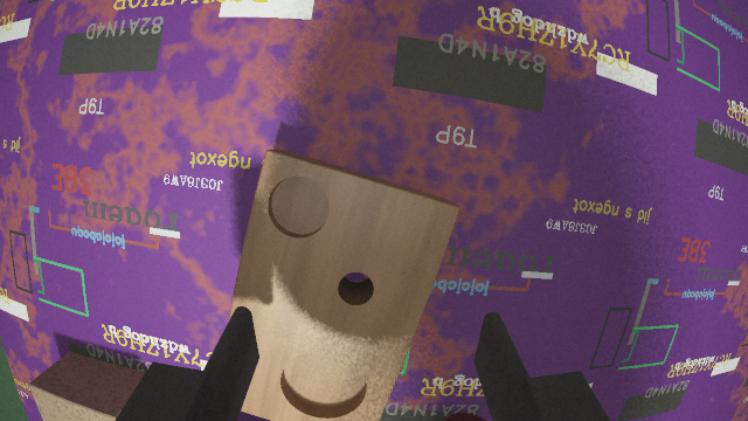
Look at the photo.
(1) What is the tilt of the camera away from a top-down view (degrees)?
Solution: 10°
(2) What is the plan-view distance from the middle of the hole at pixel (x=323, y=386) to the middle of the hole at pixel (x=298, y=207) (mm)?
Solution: 80 millimeters
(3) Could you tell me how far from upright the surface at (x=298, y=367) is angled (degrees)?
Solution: 90°
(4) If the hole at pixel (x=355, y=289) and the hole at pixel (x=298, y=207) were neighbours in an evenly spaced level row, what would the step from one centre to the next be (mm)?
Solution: 39 millimeters
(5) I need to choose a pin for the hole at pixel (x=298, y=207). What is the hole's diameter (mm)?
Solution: 24 millimeters
